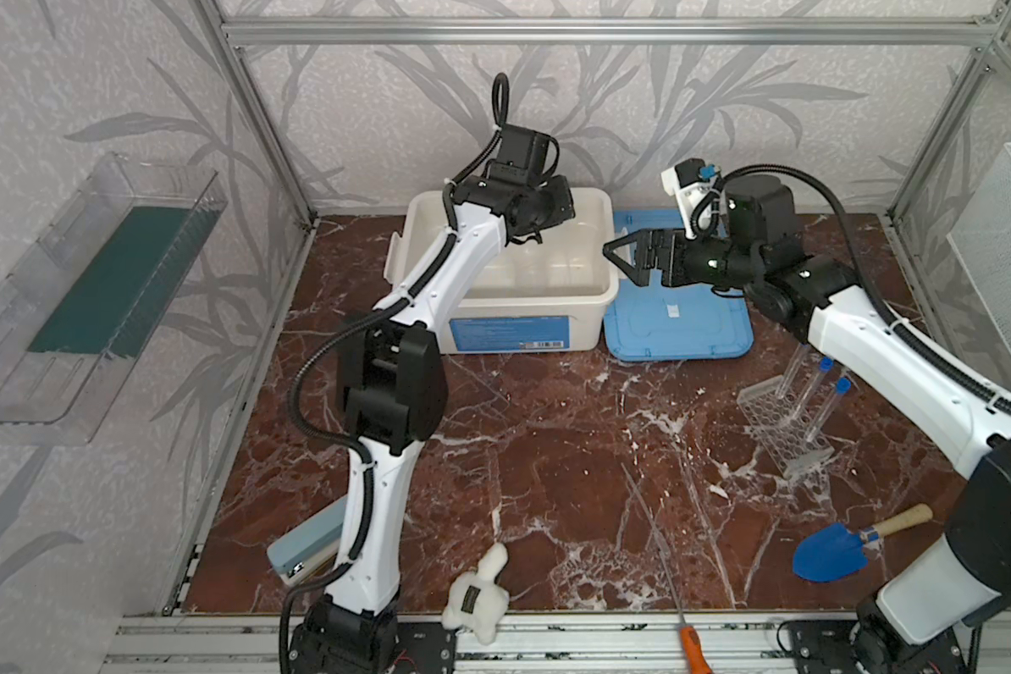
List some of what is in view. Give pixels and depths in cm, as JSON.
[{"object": "clear acrylic test tube rack", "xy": [790, 426], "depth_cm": 94.3}, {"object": "clear plastic pipette", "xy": [660, 538], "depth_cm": 84.0}, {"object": "blue garden trowel wooden handle", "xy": [831, 551], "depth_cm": 84.1}]
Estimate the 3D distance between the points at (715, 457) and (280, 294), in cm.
83.3
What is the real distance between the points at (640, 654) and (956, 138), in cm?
98.3
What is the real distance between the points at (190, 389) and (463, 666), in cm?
55.8
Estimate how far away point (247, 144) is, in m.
1.08
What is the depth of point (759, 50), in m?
1.03
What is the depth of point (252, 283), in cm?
110.2
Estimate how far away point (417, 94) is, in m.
1.08
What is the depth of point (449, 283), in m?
0.63
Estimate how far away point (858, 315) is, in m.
0.56
